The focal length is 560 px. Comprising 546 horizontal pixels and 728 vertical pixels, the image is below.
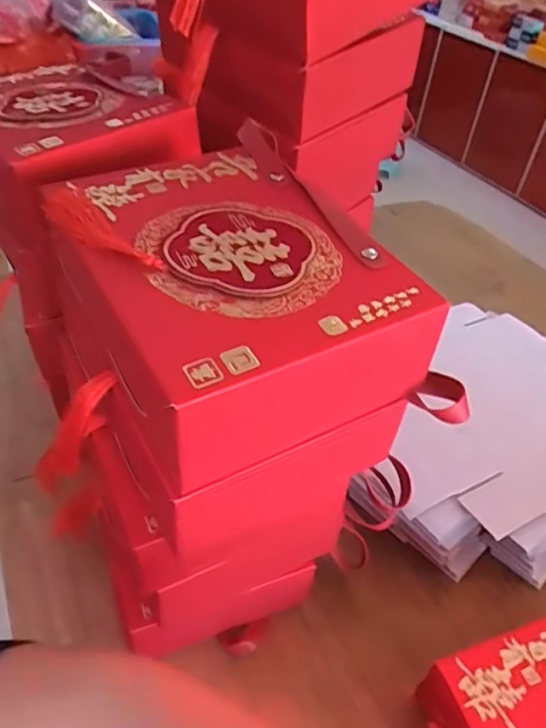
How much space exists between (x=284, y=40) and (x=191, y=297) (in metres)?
0.35

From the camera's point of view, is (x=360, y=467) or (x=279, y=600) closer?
(x=360, y=467)

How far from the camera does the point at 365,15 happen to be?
0.39 m

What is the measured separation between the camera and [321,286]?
0.835ft

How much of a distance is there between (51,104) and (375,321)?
0.973 ft

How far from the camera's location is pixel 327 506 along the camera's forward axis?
344 millimetres

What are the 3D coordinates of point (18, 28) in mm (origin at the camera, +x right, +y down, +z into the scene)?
(-679, -894, 1505)

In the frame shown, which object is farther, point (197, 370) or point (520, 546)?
point (520, 546)

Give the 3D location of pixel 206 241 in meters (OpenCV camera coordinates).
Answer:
(-0.032, -0.058, 0.268)

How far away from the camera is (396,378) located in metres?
0.26

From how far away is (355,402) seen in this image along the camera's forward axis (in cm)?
26.1

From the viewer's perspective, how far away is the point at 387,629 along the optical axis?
1.424 ft

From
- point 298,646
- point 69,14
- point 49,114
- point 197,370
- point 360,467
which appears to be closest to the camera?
point 197,370

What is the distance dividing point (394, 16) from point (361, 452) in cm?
32.3

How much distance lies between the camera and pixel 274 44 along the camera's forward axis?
1.584 ft

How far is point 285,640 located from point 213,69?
444 millimetres

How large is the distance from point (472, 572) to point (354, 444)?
0.26 metres

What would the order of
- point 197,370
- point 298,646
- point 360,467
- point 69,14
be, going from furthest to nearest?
point 69,14, point 298,646, point 360,467, point 197,370

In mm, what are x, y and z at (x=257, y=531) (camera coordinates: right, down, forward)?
(-9, 93, 313)

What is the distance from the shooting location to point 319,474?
303 mm

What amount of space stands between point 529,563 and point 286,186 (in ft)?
1.17

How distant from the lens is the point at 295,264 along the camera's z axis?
261 mm

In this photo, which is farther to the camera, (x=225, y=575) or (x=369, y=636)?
(x=369, y=636)
